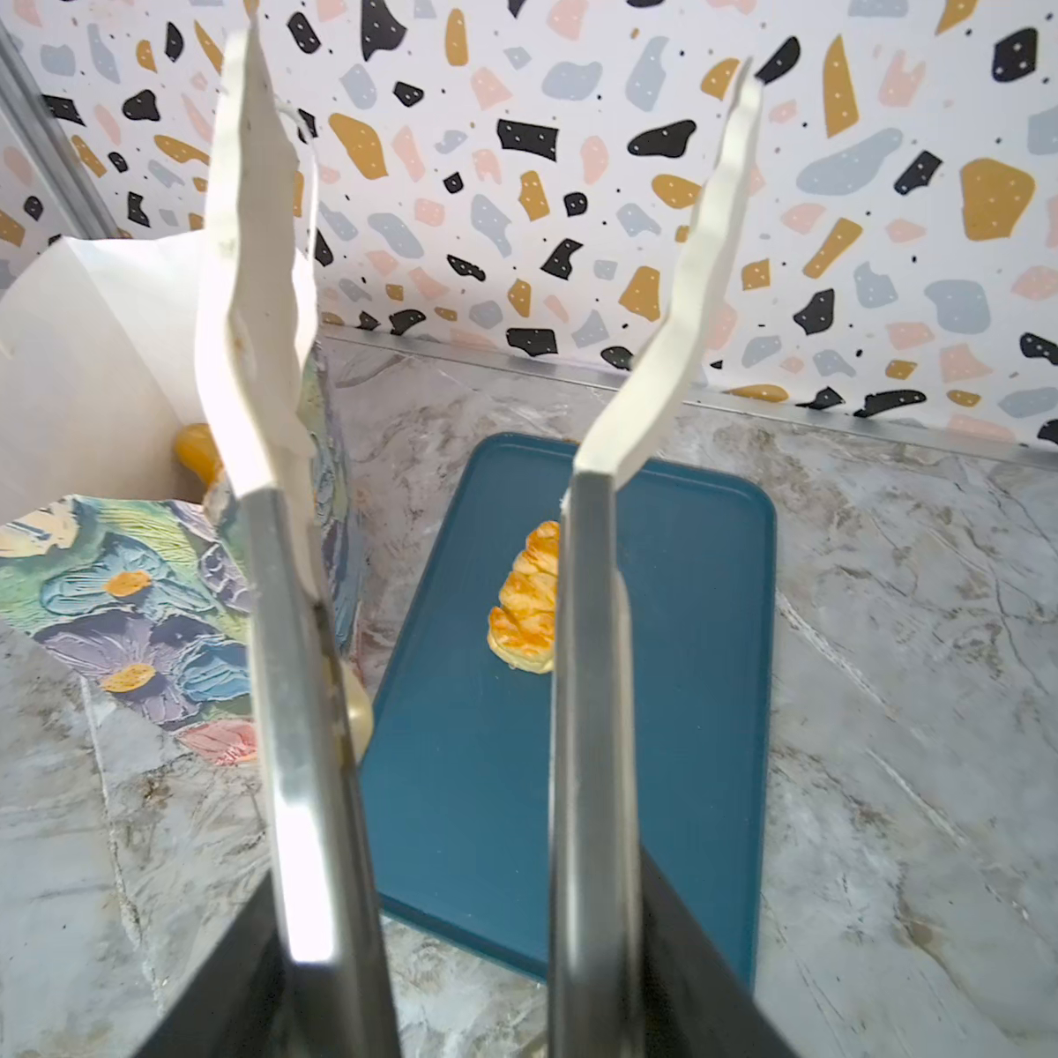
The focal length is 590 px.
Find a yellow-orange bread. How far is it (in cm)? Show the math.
Location: (519, 622)
Endpoints: (519, 668), (525, 546)
Apparent size = √((525 - 519)² + (668 - 546)²) = 122 px
Physical size ≈ 8.7 cm
Depth = focal length × physical size / apparent size = 590 × 8.7 / 122 = 42.1 cm
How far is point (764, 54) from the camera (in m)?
0.405
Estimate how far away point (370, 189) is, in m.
0.578
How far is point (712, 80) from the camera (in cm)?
42.6
